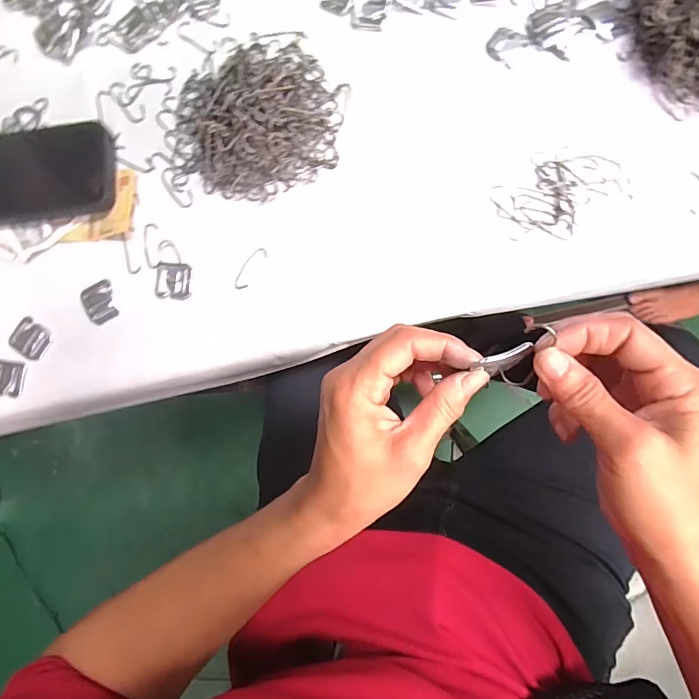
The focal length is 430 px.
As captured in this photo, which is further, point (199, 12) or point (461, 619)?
point (199, 12)

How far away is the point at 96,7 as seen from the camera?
0.410m

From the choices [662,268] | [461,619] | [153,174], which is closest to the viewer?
[461,619]

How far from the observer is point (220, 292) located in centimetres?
37.1

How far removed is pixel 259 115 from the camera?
350 mm

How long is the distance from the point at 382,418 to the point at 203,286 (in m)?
0.234

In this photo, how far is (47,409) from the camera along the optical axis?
1.250 feet

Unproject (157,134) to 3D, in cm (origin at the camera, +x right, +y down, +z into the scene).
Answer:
(-17.3, -19.4, 39.1)

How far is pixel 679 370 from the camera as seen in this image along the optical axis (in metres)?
0.180

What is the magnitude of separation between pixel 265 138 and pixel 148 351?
204 millimetres

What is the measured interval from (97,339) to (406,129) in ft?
1.072

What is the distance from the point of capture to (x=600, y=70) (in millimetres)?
357

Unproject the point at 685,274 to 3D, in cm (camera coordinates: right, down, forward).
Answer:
(28.5, -6.4, 35.6)

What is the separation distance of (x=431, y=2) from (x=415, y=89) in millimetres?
80

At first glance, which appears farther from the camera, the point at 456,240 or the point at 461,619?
the point at 456,240

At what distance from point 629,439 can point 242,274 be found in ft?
1.000

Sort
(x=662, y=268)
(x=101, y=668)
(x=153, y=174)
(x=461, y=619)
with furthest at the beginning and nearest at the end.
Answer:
(x=153, y=174)
(x=662, y=268)
(x=461, y=619)
(x=101, y=668)

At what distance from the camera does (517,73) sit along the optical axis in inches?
14.33

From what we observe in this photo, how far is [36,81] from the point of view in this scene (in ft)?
1.349

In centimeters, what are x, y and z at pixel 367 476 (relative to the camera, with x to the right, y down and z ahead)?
(0.9, 6.2, 20.8)

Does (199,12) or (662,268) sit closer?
(662,268)

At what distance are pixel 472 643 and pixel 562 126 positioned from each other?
0.399 meters

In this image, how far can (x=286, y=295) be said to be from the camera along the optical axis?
36.8 centimetres
